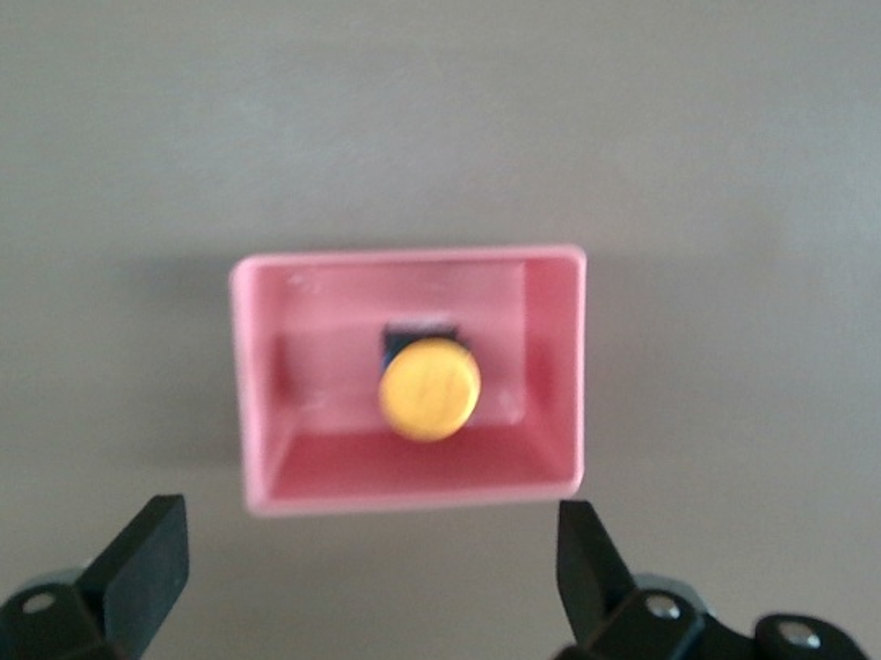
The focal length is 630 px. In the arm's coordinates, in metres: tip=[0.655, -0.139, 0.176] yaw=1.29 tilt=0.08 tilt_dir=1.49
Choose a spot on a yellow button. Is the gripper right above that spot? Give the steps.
Yellow button: at (433, 382)
Spot straight below the gripper: (372, 366)
Offset right in the image ~ 0.025 m
Offset up in the image ~ 0.011 m, after correcting for the viewing angle (in raw pixels, the point is below the landing spot)
Image right, in the arm's axes = (cos(yaw), sin(yaw)) = (cos(1.29), sin(1.29)) = (0.277, 0.961)
Image up, in the arm's axes = (-sin(yaw), cos(yaw)) = (-0.961, 0.277)
Move = offset right * image right + offset up * image up = 0.025 * (0.277, 0.961) + 0.011 * (-0.961, 0.277) = (-0.004, 0.027) m
New position = tip + move = (0.655, -0.139) + (-0.004, 0.027) = (0.651, -0.112) m
Length of the move = sqrt((-0.004)**2 + 0.027**2) = 0.027 m
Lined up (within 0.02 m)? 0.027 >= 0.02, so no
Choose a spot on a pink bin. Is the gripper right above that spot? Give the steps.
Pink bin: at (323, 450)
Spot straight below the gripper: (372, 366)
Offset right in the image ~ -0.025 m
Offset up in the image ~ -0.039 m
Image right, in the arm's axes = (cos(yaw), sin(yaw)) = (cos(1.29), sin(1.29)) = (0.277, 0.961)
Image up, in the arm's axes = (-sin(yaw), cos(yaw)) = (-0.961, 0.277)
Move = offset right * image right + offset up * image up = -0.025 * (0.277, 0.961) + (-0.039) * (-0.961, 0.277) = (0.031, -0.035) m
New position = tip + move = (0.655, -0.139) + (0.031, -0.035) = (0.686, -0.174) m
Length of the move = sqrt(0.031**2 + (-0.035)**2) = 0.047 m
Lined up (within 0.02 m)? 0.047 >= 0.02, so no
